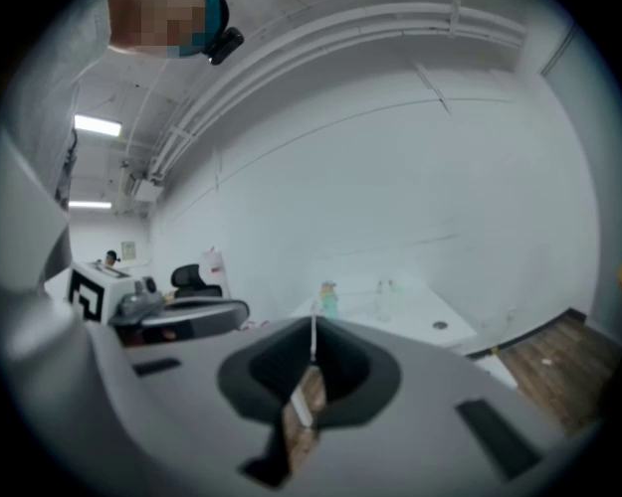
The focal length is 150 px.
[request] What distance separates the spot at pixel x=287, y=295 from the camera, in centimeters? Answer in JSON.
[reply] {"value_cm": 130.8}
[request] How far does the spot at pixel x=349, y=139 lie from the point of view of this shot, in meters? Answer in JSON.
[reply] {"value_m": 0.962}
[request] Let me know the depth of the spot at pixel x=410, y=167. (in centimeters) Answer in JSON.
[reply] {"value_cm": 82.8}
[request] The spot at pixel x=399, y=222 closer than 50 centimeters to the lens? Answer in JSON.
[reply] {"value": false}
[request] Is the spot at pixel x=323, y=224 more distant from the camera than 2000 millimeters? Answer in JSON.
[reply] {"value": false}
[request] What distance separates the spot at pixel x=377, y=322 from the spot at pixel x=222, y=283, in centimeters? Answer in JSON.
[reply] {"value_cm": 167.0}
